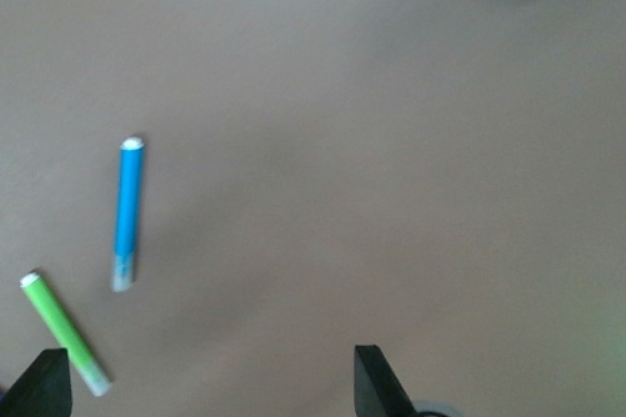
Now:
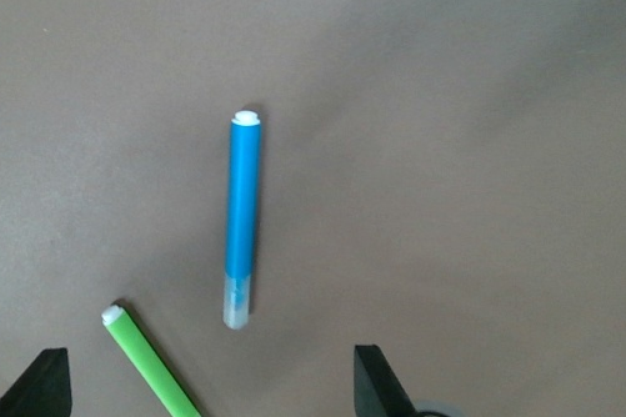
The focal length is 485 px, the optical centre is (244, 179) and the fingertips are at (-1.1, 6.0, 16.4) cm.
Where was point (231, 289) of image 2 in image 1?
[117, 263]
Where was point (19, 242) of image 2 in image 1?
out of view
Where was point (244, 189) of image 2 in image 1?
[129, 194]
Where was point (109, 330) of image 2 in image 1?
[25, 291]
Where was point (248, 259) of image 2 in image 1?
[131, 242]
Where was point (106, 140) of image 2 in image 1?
[32, 151]
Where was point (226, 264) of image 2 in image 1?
[115, 245]
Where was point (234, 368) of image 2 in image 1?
[119, 323]
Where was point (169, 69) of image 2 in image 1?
[80, 105]
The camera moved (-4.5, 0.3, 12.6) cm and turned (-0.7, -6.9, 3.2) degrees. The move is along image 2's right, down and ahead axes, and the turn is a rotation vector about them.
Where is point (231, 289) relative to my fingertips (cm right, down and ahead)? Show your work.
Same point in image 1: (117, 263)
Lens distortion: small
With the camera's turn undone = (117, 263) rotated by (0.7, 6.9, -3.2) degrees = (183, 260)
Shift in x = 183 - 231 = -48 px
Pixels from centre = 183 - 244 = -61 px
Depth = (focal length * move right - pixels from centre * move ahead) / shift = (485 * (-4.5) - (-61) * 12.6) / (-48) = (-2182.5 - (-768.6)) / (-48) = -1413.9 / (-48) = 29.5 cm
Right of the camera = (x - centre x) * depth / focal length = (231 - 244) * 29.5 / 485 = -0.8 cm
Down from the camera = (y - centre y) * depth / focal length = (289 - 179) * 29.5 / 485 = 6.7 cm
From the fingertips = (right, down, depth) - fingertips = (-0.8, 6.7, 29.5) - (-1.1, 6.0, 16.4) = (0.3, 0.7, 13.1) cm
Would closing now pinch that exact spot? no
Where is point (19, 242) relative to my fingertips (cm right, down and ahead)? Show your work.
Same point in image 1: out of view, so can't triangulate
Depth by eye ~ 30.6 cm
Right of the camera = (x - centre x) * depth / focal length = (19 - 244) * 30.6 / 485 = -14.2 cm
Down from the camera = (y - centre y) * depth / focal length = (242 - 179) * 30.6 / 485 = 4.0 cm
From the fingertips = (right, down, depth) - fingertips = (-14.2, 4.0, 30.6) - (-1.1, 6.0, 16.4) = (-13.1, -2.0, 14.2) cm
Would closing now pinch that exact spot? no
